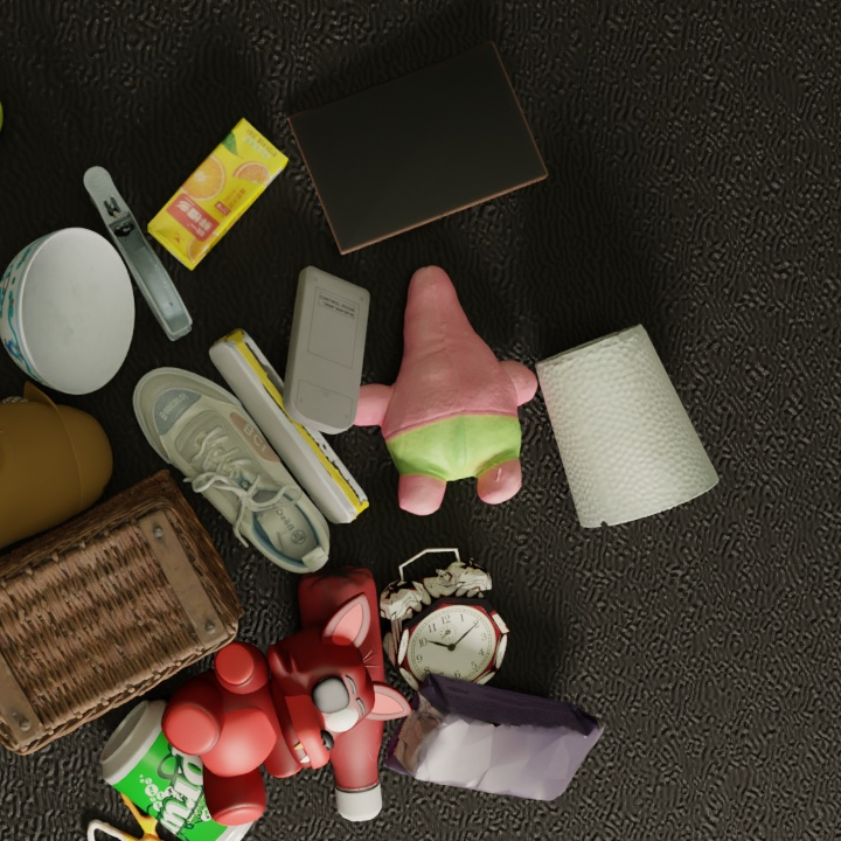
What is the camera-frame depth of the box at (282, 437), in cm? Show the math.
Edges: (222, 337), (354, 519)
Actual size parallel to the image plane ≈ 21.0 cm
Size in the image = sqrt((354 - 222)^2 + (519 - 337)^2) = 225 px
Focal length ≈ 1070 px
Distance from the camera = focal length * actual size / size in the image = 1070 * 21.0 / 225 = 99.9 cm
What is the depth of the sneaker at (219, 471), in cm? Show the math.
Edges: (144, 374), (325, 562)
Actual size parallel to the image plane ≈ 23.9 cm
Size in the image = sqrt((325 - 144)^2 + (562 - 374)^2) = 261 px
Distance from the camera = focal length * actual size / size in the image = 1070 * 23.9 / 261 = 98.0 cm
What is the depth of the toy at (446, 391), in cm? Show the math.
Edges: (431, 266), (431, 515)
Actual size parallel to the image plane ≈ 23.5 cm
Size in the image = 515 - 266 = 249 px
Distance from the camera = focal length * actual size / size in the image = 1070 * 23.5 / 249 = 101.0 cm
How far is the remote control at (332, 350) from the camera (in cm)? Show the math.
Edges: (336, 276), (316, 431)
Actual size parallel to the image plane ≈ 14.4 cm
Size in the image = sqrt((336 - 316)^2 + (431 - 276)^2) = 156 px
Distance from the camera = focal length * actual size / size in the image = 1070 * 14.4 / 156 = 98.8 cm
